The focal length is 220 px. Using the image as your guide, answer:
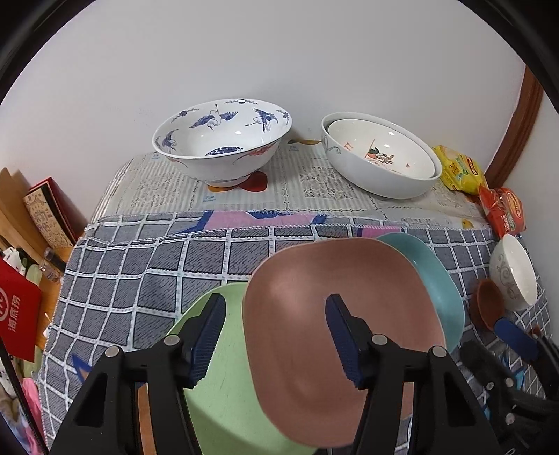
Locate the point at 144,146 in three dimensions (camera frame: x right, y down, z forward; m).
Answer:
(-0.253, -0.187, 0.328)

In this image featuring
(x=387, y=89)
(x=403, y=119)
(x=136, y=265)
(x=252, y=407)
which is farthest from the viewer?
(x=403, y=119)

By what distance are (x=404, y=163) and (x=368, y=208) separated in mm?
143

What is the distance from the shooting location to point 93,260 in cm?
19.9

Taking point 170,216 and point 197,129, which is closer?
point 170,216

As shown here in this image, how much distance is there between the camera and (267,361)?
124mm

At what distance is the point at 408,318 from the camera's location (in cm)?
14.3

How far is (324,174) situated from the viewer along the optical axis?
0.307 meters

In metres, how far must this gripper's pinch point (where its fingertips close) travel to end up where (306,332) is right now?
0.043

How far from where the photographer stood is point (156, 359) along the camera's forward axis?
0.062 m

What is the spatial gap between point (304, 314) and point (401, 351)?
0.306 feet

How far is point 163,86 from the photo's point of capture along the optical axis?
25.2 cm

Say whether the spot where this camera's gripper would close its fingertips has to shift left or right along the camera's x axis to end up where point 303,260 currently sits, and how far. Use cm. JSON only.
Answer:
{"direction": "right", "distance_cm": 2.0}

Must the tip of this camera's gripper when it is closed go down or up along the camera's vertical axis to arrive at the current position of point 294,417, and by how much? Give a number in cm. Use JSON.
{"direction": "down", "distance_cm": 7.0}

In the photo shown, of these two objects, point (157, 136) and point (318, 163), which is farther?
point (318, 163)

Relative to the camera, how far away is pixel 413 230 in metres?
0.239

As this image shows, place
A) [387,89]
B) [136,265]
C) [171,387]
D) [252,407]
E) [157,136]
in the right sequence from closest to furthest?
[171,387]
[252,407]
[136,265]
[157,136]
[387,89]

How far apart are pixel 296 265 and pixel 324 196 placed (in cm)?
15.0

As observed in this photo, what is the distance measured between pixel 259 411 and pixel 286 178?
0.280 meters

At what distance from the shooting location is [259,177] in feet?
0.976

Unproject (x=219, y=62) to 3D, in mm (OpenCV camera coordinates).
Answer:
(-89, -285, 240)

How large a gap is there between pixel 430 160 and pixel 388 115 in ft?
0.455

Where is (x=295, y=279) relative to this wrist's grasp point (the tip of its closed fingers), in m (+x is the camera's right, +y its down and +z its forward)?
(0.015, -0.008, 0.028)

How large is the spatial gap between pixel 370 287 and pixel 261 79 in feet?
1.105

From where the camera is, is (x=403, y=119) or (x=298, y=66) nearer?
(x=298, y=66)

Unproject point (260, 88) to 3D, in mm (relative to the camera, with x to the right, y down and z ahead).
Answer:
(-26, -255, 286)

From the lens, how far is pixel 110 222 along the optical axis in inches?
9.15
